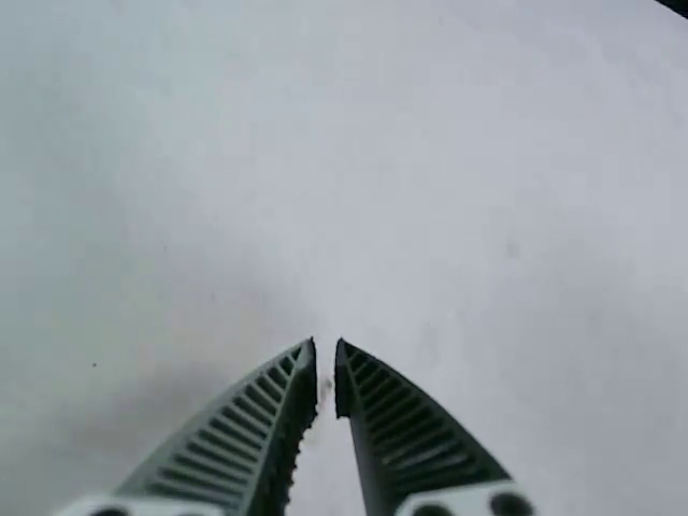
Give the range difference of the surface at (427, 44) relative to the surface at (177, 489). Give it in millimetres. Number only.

162

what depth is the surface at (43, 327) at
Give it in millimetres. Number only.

161

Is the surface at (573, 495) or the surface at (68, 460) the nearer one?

surface at (68, 460)

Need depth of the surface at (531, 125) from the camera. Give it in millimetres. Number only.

235

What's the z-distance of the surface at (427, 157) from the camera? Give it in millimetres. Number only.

217

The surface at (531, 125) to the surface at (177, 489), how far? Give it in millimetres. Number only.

220

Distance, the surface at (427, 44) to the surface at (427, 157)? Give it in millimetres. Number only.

66

